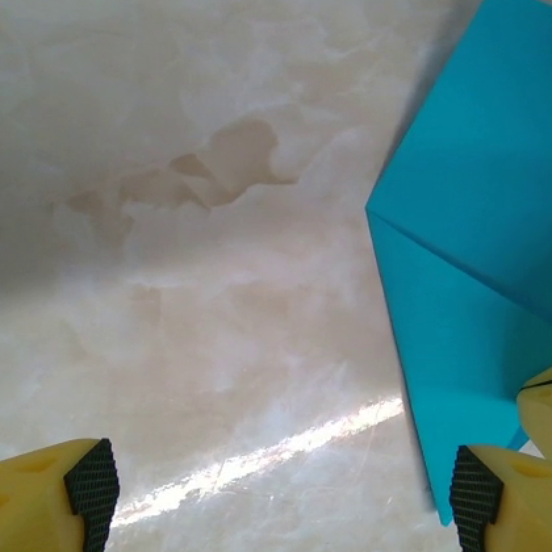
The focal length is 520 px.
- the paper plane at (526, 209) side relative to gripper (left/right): right
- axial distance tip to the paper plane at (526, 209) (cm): 11.6
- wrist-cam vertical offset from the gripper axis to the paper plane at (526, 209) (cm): 1.1 up
